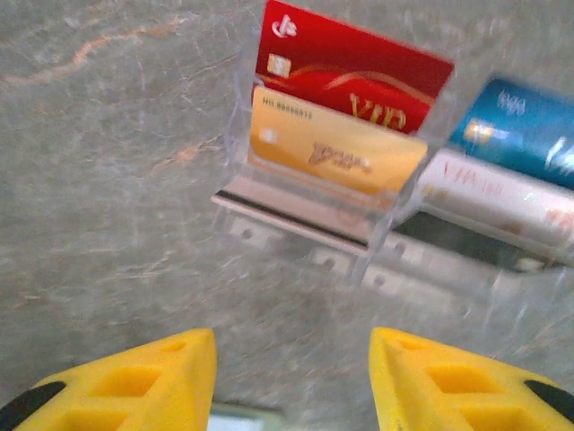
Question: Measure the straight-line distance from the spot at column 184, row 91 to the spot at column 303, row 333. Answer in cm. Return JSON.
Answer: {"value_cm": 19.6}

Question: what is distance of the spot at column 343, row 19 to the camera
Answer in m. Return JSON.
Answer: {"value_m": 0.264}

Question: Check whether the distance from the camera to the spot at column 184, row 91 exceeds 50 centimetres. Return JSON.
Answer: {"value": false}

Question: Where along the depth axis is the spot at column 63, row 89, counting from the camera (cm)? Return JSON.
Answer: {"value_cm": 26.0}

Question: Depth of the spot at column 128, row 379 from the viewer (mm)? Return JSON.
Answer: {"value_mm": 72}

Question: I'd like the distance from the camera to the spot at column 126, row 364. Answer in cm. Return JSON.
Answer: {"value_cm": 7.2}

